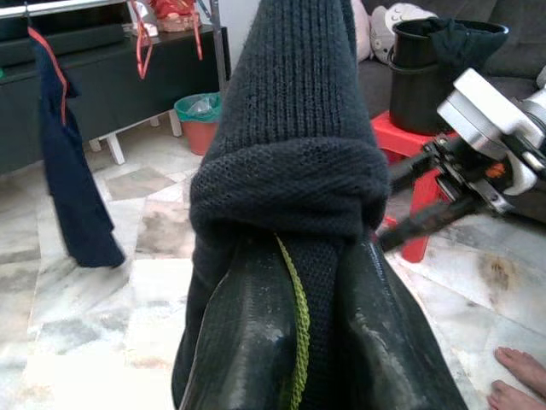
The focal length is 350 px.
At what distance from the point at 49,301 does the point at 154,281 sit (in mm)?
348

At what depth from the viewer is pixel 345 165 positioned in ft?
0.225

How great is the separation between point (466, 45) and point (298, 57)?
3.363 feet

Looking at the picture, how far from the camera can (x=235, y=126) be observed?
7.6 centimetres

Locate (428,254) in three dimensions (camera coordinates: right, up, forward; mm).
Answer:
(556, -192, 1266)

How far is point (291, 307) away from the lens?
6.1 cm

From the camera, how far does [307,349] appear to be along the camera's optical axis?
0.204 ft

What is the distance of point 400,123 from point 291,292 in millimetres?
1189

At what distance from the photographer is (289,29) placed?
0.075m

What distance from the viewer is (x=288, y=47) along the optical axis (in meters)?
0.074

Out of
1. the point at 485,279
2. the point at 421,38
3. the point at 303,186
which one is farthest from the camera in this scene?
the point at 485,279

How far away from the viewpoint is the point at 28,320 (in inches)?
42.89

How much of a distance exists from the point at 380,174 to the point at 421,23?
1157 millimetres

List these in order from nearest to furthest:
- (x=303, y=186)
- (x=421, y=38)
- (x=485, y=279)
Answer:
(x=303, y=186), (x=421, y=38), (x=485, y=279)

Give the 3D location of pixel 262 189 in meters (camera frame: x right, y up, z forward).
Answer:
(-0.003, 0.003, 0.065)

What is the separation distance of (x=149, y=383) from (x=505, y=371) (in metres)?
0.956

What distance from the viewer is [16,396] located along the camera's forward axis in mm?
915

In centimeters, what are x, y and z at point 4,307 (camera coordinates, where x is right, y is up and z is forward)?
(-90.1, -34.8, 113.5)

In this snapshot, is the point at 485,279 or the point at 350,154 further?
the point at 485,279

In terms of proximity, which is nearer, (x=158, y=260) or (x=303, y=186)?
(x=303, y=186)

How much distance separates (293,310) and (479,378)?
109.8 cm

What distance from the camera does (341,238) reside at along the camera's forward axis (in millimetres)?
71

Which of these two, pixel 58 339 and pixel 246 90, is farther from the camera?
pixel 58 339
